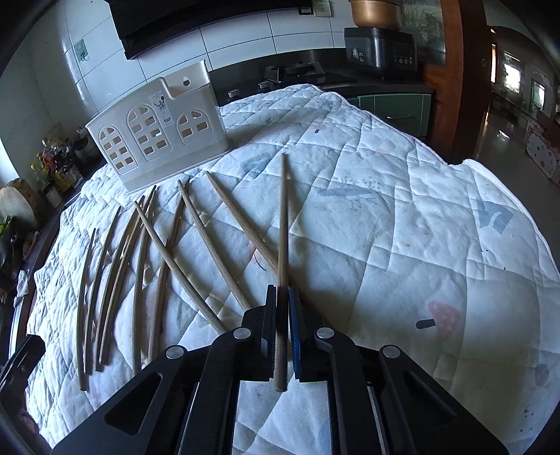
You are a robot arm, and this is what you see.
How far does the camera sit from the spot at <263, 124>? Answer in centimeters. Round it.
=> Approximately 33 centimeters
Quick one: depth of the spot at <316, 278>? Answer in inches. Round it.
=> Approximately 6 inches
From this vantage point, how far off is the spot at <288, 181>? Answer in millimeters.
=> Approximately 212 millimeters
